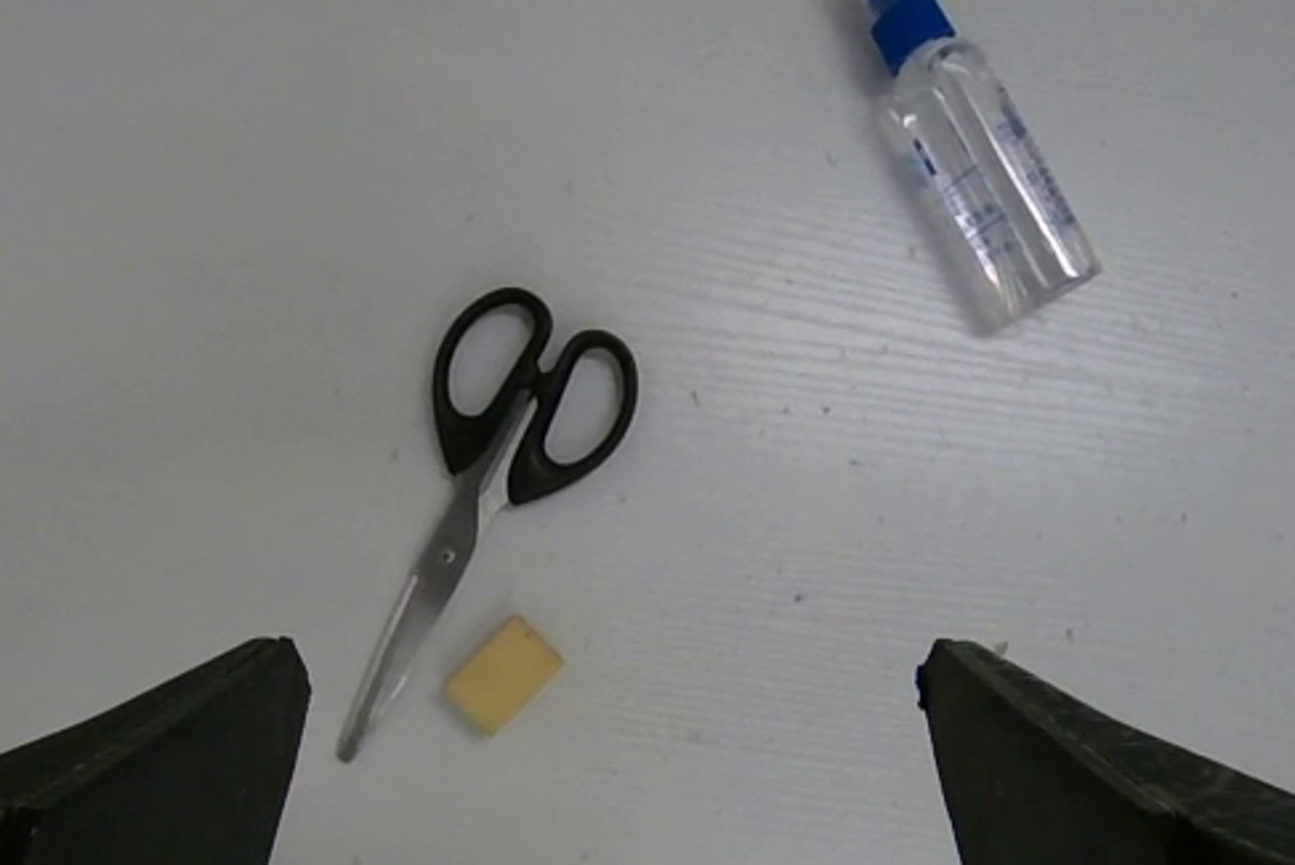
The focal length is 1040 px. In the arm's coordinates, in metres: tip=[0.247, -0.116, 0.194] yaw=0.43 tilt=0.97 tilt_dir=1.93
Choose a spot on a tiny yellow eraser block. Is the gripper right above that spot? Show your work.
Tiny yellow eraser block: at (514, 664)
Going straight down, the gripper lands at: (581, 644)
Gap right in the picture ≈ -0.021 m
Gap up in the picture ≈ -0.006 m
Picture right, in the arm's axes = (cos(yaw), sin(yaw)) = (cos(0.43), sin(0.43)) = (0.909, 0.417)
Picture up, in the arm's axes = (-sin(yaw), cos(yaw)) = (-0.417, 0.909)
Move = gap right · picture right + gap up · picture up = -0.021 · (0.909, 0.417) + (-0.006) · (-0.417, 0.909) = (-0.017, -0.014) m
New position = tip + move = (0.247, -0.116) + (-0.017, -0.014) = (0.230, -0.130) m
Length of the move = √((-0.017)² + (-0.014)²) = 0.022 m
Lined up (within 0.02 m)? 0.022 ≥ 0.02, so no
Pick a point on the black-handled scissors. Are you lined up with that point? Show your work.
Black-handled scissors: at (495, 453)
Going straight down, the gripper lands at: (581, 644)
Gap right in the picture ≈ -0.028 m
Gap up in the picture ≈ 0.060 m
Picture right, in the arm's axes = (cos(yaw), sin(yaw)) = (cos(0.43), sin(0.43)) = (0.909, 0.417)
Picture up, in the arm's axes = (-sin(yaw), cos(yaw)) = (-0.417, 0.909)
Move = gap right · picture right + gap up · picture up = -0.028 · (0.909, 0.417) + 0.060 · (-0.417, 0.909) = (-0.050, 0.043) m
New position = tip + move = (0.247, -0.116) + (-0.050, 0.043) = (0.197, -0.073) m
Length of the move = √((-0.050)² + 0.043²) = 0.066 m
Lined up (within 0.02 m)? 0.066 ≥ 0.02, so no
